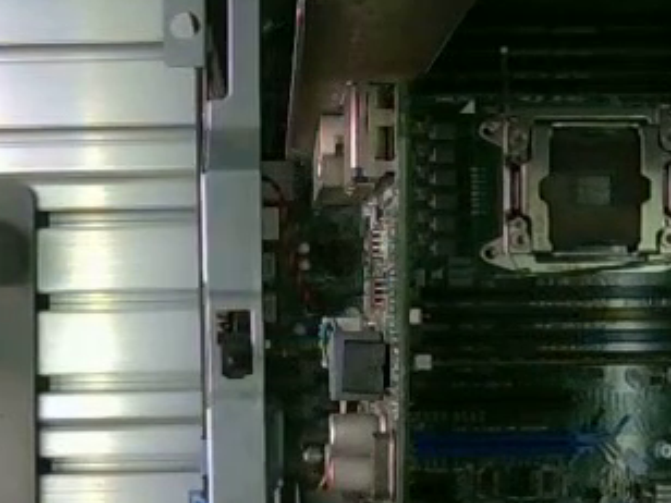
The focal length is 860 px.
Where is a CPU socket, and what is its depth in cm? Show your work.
Location: (593, 173)
Edge pixels: (590, 107), (590, 271)
Apparent size = 271 - 107 = 164 px
Real size ≈ 7.5 cm
Depth = focal length × real size / apparent size = 860 × 7.5 / 164 = 39.3 cm
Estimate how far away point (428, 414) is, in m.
0.397
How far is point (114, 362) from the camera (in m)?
0.416
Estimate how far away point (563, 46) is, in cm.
39.0
